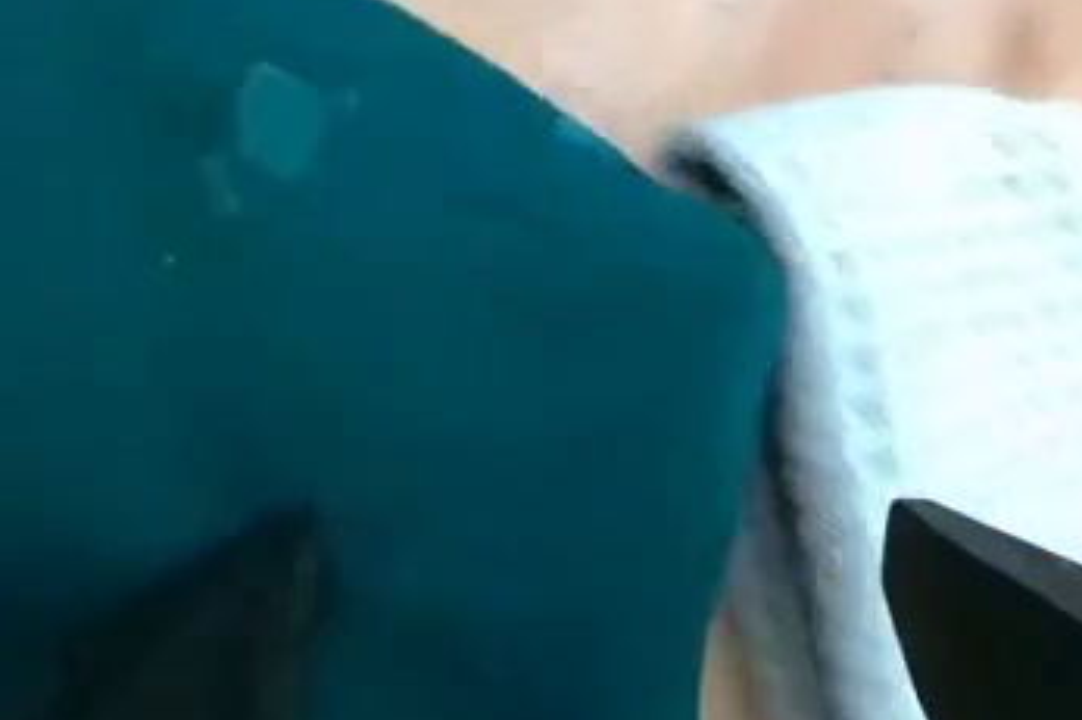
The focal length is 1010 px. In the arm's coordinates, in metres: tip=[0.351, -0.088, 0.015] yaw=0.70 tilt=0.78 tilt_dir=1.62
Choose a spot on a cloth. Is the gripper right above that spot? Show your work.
Cloth: at (1002, 384)
Going straight down, the gripper lands at: (575, 537)
Error right in the picture ≈ 0.065 m
Error up in the picture ≈ 0.023 m
Picture right, in the arm's axes = (cos(yaw), sin(yaw)) = (cos(0.70), sin(0.70)) = (0.765, 0.644)
Picture up, in the arm's axes = (-sin(yaw), cos(yaw)) = (-0.644, 0.765)
Move = error right × picture right + error up × picture up = 0.065 × (0.765, 0.644) + 0.023 × (-0.644, 0.765) = (0.035, 0.059) m
Goal = tip + move = (0.351, -0.088) + (0.035, 0.059) = (0.386, -0.029) m
Length of the move = √(0.035² + 0.059²) = 0.069 m
Lined up (within 0.02 m)? 0.069 ≥ 0.02, so no
